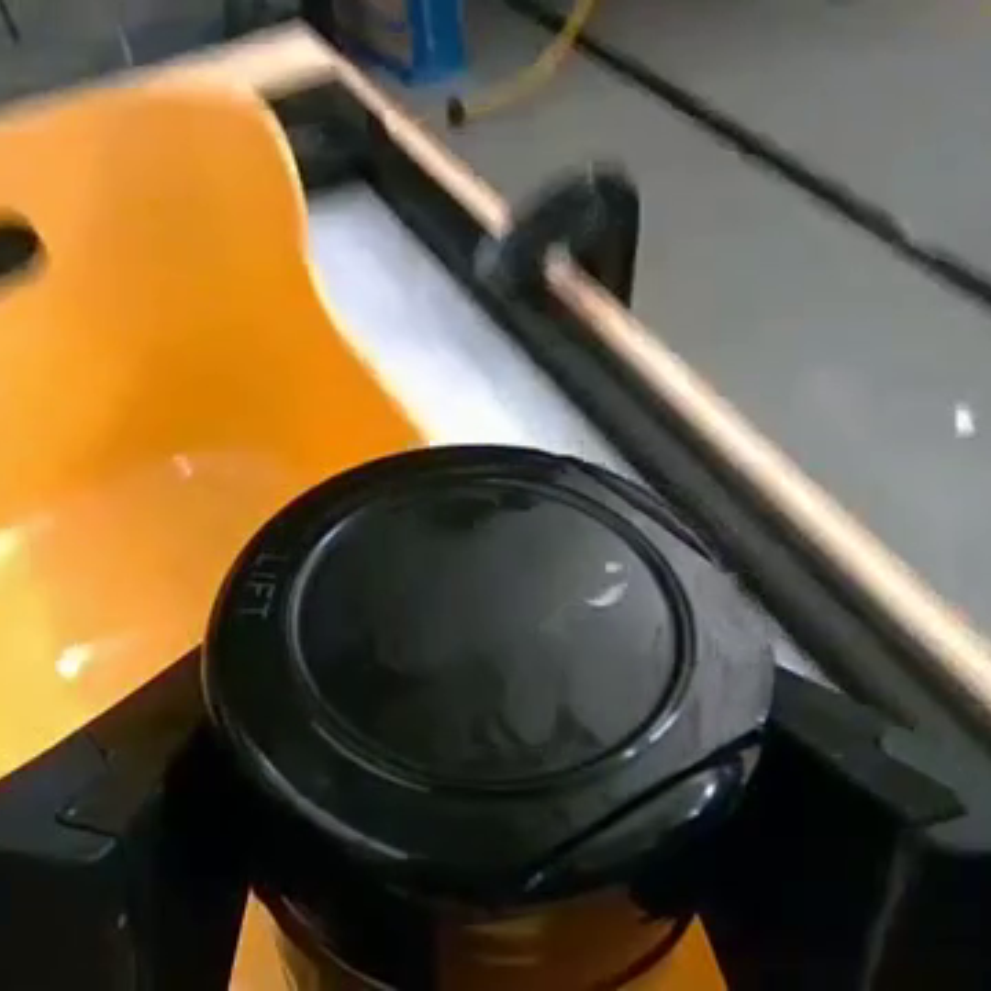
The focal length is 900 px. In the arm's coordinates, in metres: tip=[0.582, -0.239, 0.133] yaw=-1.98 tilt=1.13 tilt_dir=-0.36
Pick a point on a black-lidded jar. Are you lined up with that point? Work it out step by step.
Black-lidded jar: pixel (480, 662)
Spot straight below the gripper: (470, 648)
Error right in the image: about 0.000 m
Error up in the image: about -0.021 m
Image right, in the arm's axes = (cos(yaw), sin(yaw)) = (cos(-1.98), sin(-1.98)) = (-0.398, -0.917)
Image up, in the arm's axes = (-sin(yaw), cos(yaw)) = (0.917, -0.398)
Move = error right * image right + error up * image up = 0.000 * (-0.398, -0.917) + (-0.021) * (0.917, -0.398) = (-0.019, 0.008) m
Target = tip + move = (0.582, -0.239) + (-0.019, 0.008) = (0.563, -0.231) m
Length of the move = sqrt((-0.019)^2 + 0.008^2) = 0.021 m
Lined up (within 0.02 m)? 0.021 >= 0.02, so no
